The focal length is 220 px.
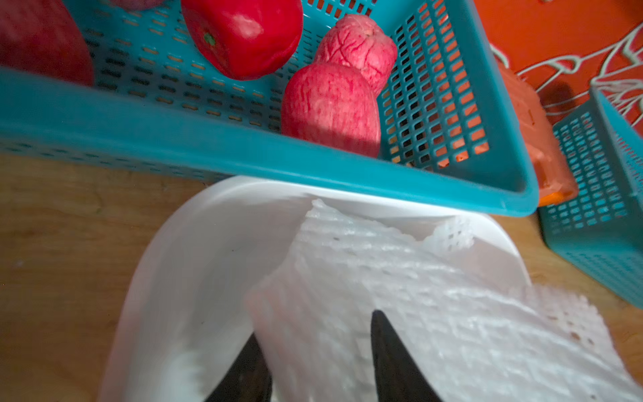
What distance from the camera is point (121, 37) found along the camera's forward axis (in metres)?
0.154

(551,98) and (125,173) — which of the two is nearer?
(125,173)

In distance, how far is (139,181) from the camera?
0.136 metres

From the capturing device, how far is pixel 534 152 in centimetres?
28.6

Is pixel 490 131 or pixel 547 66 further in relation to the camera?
pixel 547 66

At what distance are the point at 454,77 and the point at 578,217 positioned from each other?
0.938 ft

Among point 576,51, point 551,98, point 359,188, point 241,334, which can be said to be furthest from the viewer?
point 551,98

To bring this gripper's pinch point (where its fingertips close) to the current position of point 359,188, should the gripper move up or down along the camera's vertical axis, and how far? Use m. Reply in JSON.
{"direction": "up", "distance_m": 0.052}

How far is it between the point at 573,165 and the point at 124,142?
0.491 metres

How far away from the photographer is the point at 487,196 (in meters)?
0.109

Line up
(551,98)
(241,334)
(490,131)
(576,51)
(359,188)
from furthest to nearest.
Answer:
1. (551,98)
2. (576,51)
3. (490,131)
4. (241,334)
5. (359,188)

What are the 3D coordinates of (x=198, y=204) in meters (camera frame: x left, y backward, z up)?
(0.049, -0.087, -0.004)

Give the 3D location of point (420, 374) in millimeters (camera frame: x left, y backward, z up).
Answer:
(-27, -64, -48)

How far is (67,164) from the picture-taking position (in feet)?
0.406

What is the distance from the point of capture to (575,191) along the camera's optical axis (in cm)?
30.4

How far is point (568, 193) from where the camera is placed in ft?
0.991

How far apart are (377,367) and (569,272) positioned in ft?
1.470

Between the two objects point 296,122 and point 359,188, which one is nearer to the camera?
point 359,188

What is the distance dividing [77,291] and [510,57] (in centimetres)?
52.7

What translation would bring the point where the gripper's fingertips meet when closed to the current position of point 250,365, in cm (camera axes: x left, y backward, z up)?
(2.2, 2.9, 0.3)

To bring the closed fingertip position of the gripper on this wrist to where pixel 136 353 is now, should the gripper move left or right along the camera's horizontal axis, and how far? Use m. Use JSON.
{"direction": "left", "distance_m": 0.059}

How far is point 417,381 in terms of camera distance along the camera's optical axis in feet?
0.200

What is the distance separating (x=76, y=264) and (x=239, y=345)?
9.2cm

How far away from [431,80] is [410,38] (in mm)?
62

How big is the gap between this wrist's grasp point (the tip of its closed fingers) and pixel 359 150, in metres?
0.088

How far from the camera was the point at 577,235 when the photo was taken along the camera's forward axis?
297mm

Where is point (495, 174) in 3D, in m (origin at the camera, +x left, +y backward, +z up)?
(-0.113, -0.150, 0.012)
